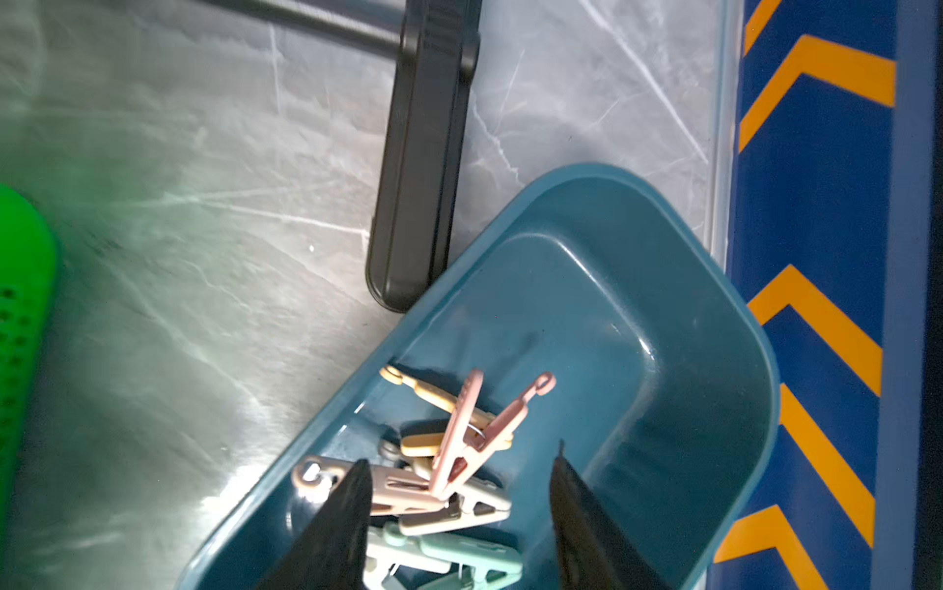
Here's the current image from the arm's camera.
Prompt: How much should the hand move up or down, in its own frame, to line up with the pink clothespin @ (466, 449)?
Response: down: 47 millimeters

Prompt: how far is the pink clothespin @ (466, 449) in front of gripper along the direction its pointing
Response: approximately 47 millimeters

